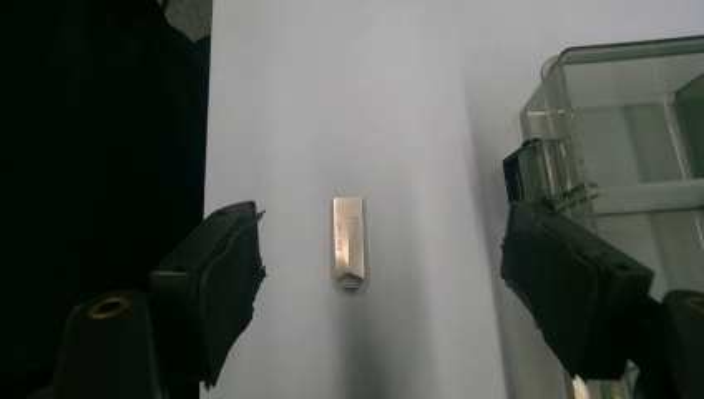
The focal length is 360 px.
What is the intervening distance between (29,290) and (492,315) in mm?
183

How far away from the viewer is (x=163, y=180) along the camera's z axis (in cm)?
17.2

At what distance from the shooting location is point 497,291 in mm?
144

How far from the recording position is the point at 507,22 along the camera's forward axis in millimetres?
169

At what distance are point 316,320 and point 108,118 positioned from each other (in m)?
0.138

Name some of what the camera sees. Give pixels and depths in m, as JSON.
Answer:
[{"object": "small silver metal USB stick", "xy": [349, 243], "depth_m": 0.150}]

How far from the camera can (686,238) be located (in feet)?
0.461

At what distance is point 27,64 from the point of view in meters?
0.168

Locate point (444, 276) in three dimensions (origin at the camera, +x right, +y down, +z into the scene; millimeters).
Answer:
(38, 32, 147)

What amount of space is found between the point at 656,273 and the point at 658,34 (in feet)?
0.352

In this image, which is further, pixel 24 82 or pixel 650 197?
pixel 24 82

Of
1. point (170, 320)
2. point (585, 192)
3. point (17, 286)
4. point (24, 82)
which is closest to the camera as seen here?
point (170, 320)

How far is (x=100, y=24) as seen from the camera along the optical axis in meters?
0.196

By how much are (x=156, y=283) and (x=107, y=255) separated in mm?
115

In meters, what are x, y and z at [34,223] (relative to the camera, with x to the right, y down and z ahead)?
(-0.131, 0.010, 0.148)

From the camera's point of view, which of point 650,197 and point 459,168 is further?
point 459,168

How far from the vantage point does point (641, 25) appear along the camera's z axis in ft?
0.536

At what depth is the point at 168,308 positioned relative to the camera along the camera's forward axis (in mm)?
68
